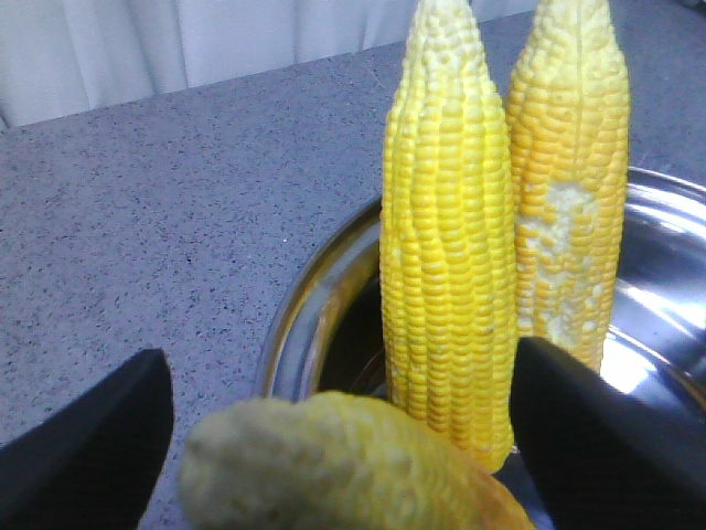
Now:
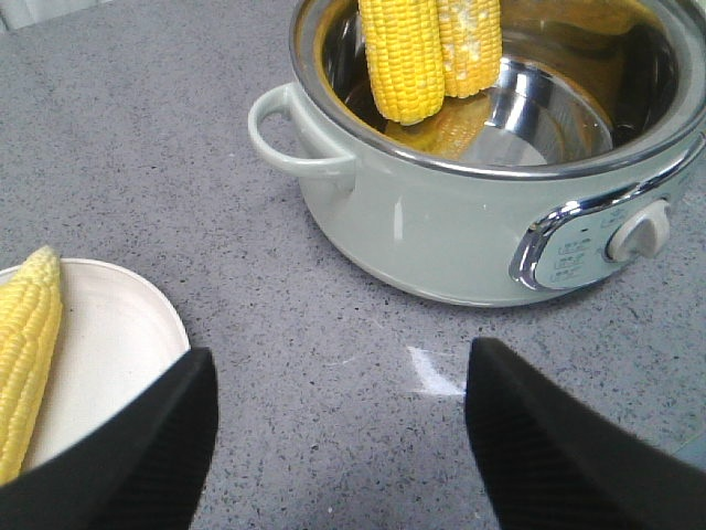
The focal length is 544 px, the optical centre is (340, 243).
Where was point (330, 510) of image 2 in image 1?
out of view
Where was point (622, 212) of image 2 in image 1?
out of view
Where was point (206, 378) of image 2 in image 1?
on the gripper
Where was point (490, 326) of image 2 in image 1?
out of view
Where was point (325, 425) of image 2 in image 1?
out of view
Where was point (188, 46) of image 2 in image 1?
[119, 213]
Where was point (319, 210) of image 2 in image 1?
out of view
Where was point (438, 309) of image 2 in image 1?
out of view
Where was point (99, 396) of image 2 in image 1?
out of view
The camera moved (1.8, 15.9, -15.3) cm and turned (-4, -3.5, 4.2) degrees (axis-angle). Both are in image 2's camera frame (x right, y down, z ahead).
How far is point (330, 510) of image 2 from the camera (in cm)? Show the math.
In image 1: out of view, so can't triangulate
Estimated depth ≈ 29.2 cm
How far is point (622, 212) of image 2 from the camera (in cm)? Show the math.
In image 1: out of view, so can't triangulate
Estimated depth ≈ 26.6 cm
